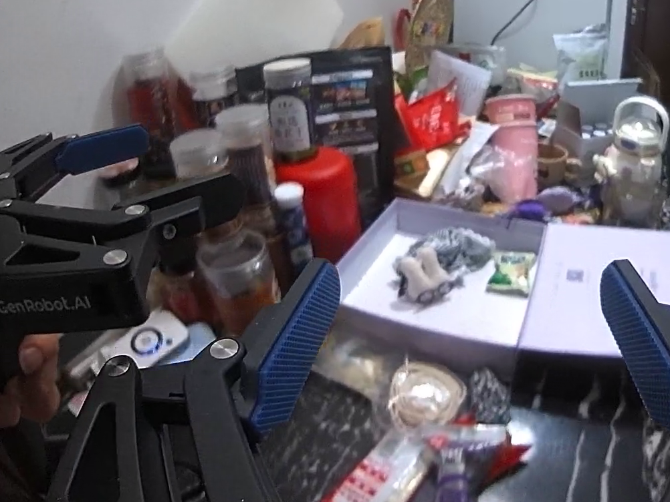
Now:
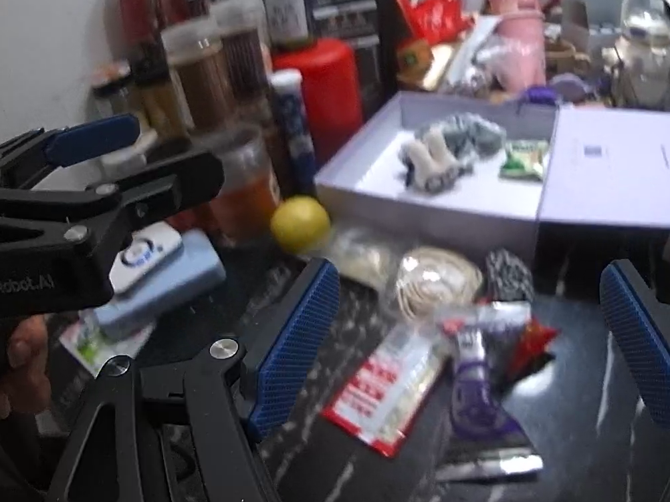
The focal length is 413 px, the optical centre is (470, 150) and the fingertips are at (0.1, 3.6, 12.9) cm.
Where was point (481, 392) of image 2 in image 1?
[460, 499]
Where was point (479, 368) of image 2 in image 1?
[459, 480]
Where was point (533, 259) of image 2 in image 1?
[512, 381]
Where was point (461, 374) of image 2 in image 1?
[443, 483]
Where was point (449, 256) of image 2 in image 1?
[437, 371]
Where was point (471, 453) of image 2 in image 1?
out of view
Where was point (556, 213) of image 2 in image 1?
[535, 342]
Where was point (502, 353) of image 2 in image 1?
[480, 466]
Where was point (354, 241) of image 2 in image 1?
[351, 354]
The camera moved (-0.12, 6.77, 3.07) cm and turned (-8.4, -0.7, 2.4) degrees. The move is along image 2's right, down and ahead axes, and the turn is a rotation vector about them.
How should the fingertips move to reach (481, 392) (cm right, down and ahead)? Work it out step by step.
In image 1: (460, 499)
Lens distortion: too large to triangulate
Depth by eye ≈ 21.6 cm
Right of the camera ≈ 0.7 cm
Down from the camera ≈ 14.5 cm
Offset = (right, down, depth) - fingertips = (0.7, 14.5, 21.6) - (0.1, 3.6, 12.9) = (0.6, 10.9, 8.7) cm
If I closed now, would that point be between the fingertips? no
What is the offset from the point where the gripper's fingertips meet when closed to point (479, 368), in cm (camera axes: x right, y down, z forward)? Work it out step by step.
In image 1: (459, 480)
Lens distortion: too large to triangulate
Depth by eye ≈ 22.7 cm
Right of the camera ≈ 0.6 cm
Down from the camera ≈ 13.4 cm
Offset = (right, down, depth) - fingertips = (0.6, 13.4, 22.7) - (0.1, 3.6, 12.9) = (0.5, 9.8, 9.8) cm
If I closed now, would that point be between the fingertips? no
